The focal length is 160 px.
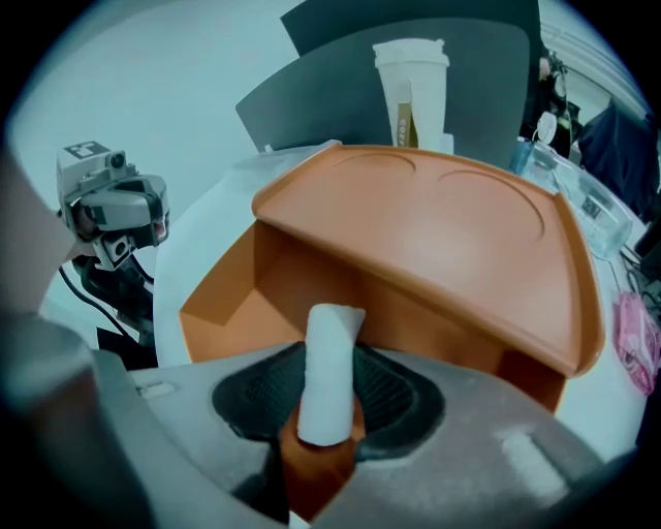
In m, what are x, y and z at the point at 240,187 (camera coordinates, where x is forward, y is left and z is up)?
(0.441, 0.304, 0.252)

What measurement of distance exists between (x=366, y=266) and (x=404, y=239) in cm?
2.9

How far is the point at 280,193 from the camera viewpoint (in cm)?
14.0

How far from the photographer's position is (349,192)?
0.370 ft

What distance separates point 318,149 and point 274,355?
33.5 cm

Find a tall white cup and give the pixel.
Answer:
(414, 90)

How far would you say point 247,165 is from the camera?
1.352 feet

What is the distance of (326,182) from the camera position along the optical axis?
0.421 ft

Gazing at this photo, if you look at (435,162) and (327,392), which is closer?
(327,392)

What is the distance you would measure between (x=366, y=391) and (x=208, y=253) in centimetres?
34.9

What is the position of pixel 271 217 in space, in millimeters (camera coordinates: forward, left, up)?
(120, 50, 38)

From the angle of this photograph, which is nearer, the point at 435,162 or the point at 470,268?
the point at 470,268

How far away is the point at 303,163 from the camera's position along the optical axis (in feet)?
0.49

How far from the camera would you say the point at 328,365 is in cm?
9.0

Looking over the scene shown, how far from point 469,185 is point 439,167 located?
4.2 centimetres

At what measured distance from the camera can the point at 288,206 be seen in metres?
0.12

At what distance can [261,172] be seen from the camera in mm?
313

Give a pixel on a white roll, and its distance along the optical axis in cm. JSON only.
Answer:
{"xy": [334, 336], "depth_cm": 9.7}

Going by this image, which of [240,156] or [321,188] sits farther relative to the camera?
[240,156]
